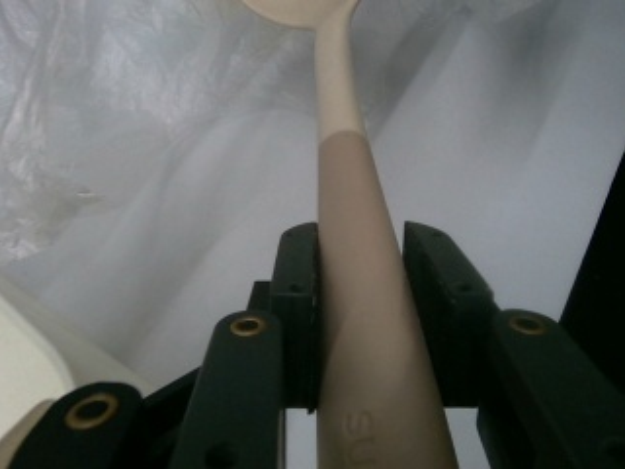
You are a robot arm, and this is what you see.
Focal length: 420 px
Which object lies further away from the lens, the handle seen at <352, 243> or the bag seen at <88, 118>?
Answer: the bag
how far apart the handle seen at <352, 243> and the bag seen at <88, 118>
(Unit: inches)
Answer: ~9.5 in
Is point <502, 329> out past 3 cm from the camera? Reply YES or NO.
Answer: YES
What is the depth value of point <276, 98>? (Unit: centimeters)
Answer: ~26.0 cm
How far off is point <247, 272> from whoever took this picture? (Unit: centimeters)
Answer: ~21.3 cm
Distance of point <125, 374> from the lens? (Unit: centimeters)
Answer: ~19.6 cm
